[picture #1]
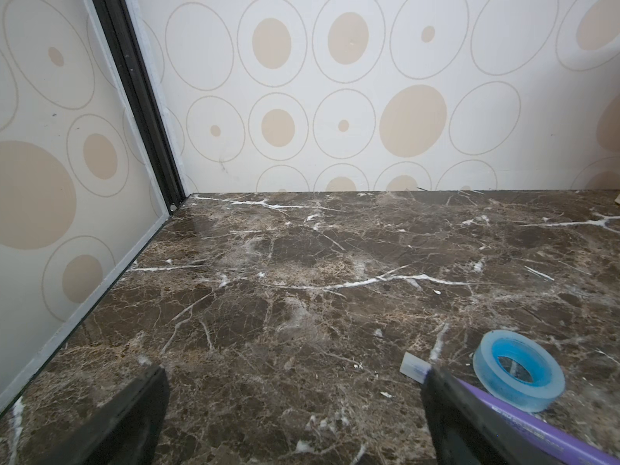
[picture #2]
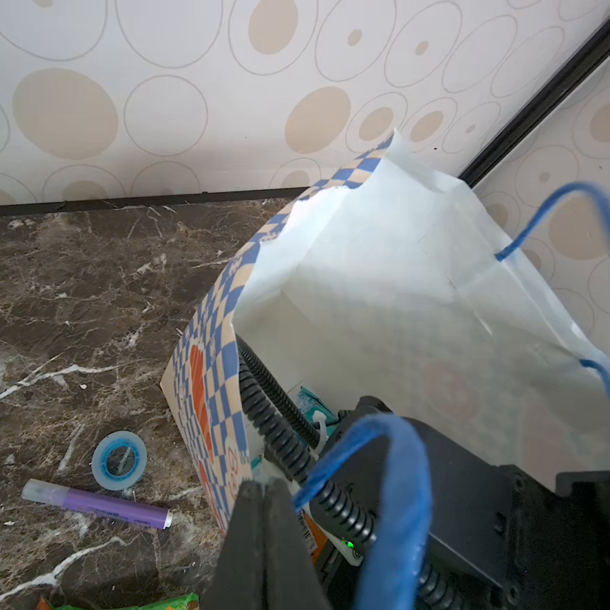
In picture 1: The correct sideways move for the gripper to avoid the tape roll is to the left.
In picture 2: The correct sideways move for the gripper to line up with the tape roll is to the left.
